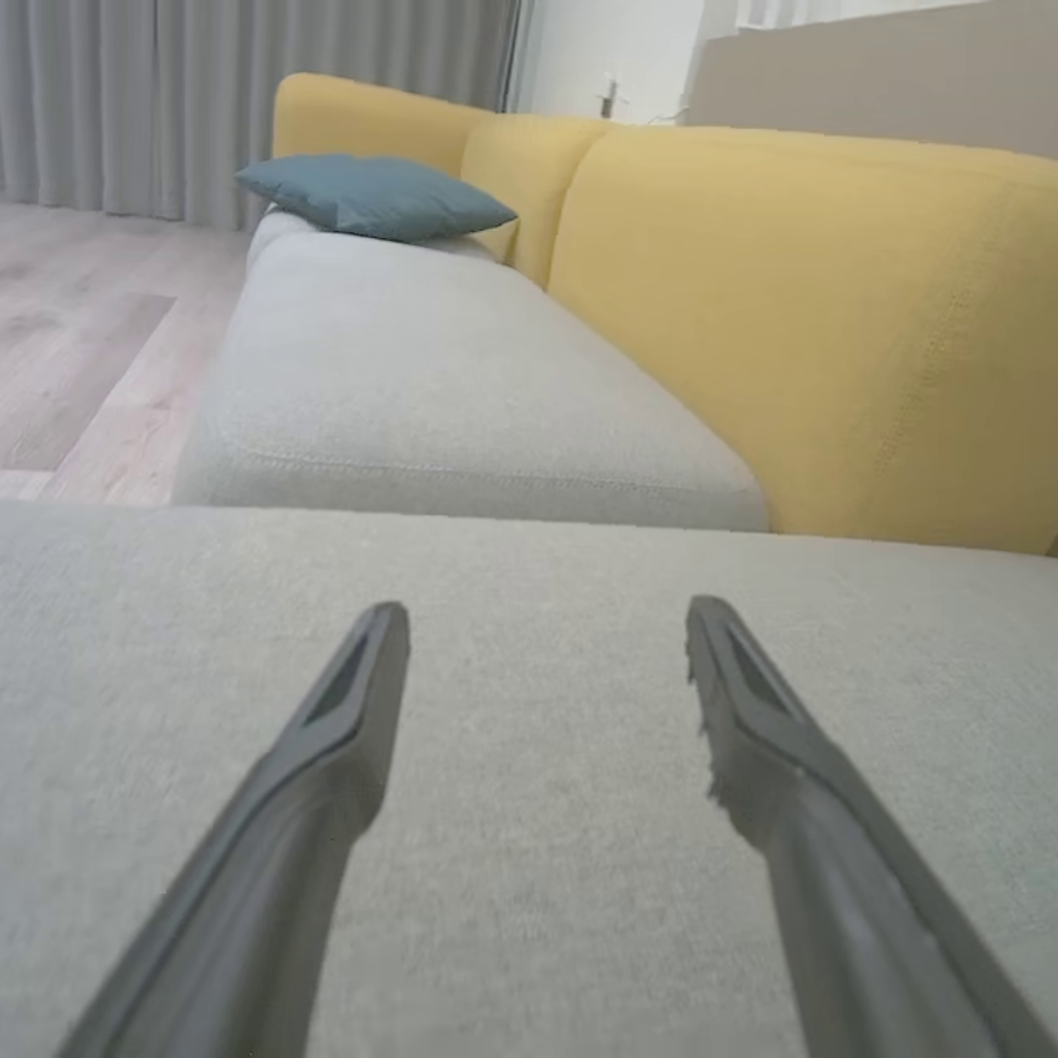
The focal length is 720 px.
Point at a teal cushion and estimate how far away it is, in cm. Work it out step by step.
Position in the image: (396, 200)
Opposite edges: (238, 175), (514, 217)
Size in pixels = √((514 - 238)² + (217 - 175)²) = 279 px
Real size ≈ 65.4 cm
Distance = focal length · real size / size in pixels = 720 · 65.4 / 279 = 168.8 cm
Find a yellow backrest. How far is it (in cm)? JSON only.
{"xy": [891, 303], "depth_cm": 65.4}
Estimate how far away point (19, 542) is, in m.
0.346
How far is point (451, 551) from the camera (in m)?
0.409
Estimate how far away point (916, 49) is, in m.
1.038
